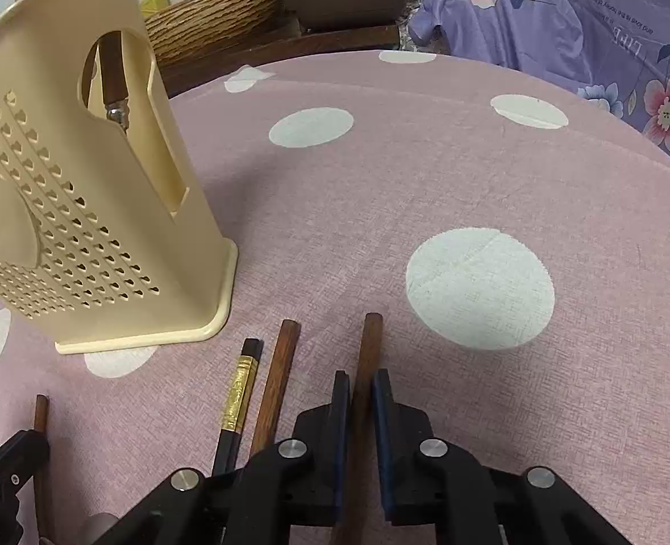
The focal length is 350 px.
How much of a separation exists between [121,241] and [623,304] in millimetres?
214

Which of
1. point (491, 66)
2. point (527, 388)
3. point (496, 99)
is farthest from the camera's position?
point (491, 66)

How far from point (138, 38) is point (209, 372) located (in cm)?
14.1

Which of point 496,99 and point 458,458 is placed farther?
point 496,99

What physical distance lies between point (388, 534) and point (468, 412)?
5.3 centimetres

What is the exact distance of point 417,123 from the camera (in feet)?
0.805

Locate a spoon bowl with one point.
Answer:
(96, 528)

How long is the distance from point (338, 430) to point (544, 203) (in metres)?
0.170

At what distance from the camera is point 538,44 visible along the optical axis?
48.7 centimetres

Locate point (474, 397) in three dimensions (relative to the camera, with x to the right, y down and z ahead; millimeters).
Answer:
(52, 47, 117)

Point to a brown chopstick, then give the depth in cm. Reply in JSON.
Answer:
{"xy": [278, 375], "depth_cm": 13.2}

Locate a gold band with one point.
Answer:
(241, 397)

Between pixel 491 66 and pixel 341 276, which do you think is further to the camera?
pixel 491 66

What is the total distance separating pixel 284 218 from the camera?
198 millimetres

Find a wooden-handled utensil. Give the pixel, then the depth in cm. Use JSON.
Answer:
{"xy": [113, 79], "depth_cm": 8.4}

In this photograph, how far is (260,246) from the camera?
0.188 meters

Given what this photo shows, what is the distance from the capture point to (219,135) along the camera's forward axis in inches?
11.45

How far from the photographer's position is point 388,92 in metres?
0.290

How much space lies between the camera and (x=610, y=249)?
0.145 metres

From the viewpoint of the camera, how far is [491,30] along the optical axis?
0.469 meters

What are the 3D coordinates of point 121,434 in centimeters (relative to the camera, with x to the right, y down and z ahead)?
(-10.3, 7.4, 13.0)
